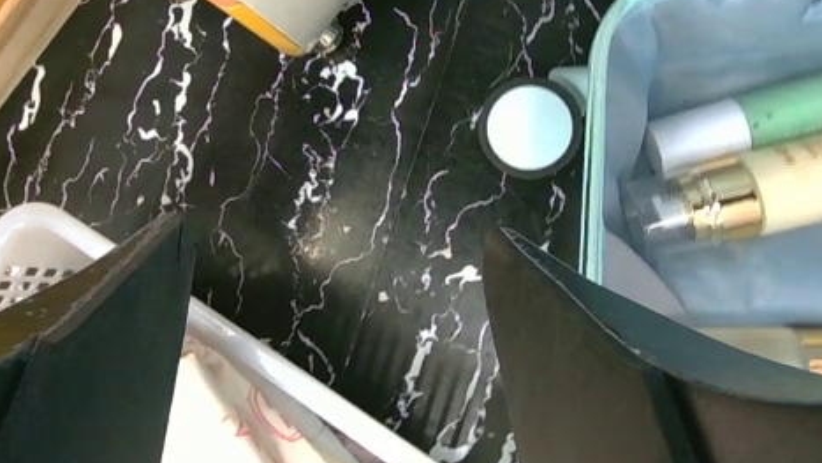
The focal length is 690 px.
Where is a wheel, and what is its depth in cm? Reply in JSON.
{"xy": [530, 129], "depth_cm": 36.9}
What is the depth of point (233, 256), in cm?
46.9
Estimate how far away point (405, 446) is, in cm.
31.9
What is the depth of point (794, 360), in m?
0.330
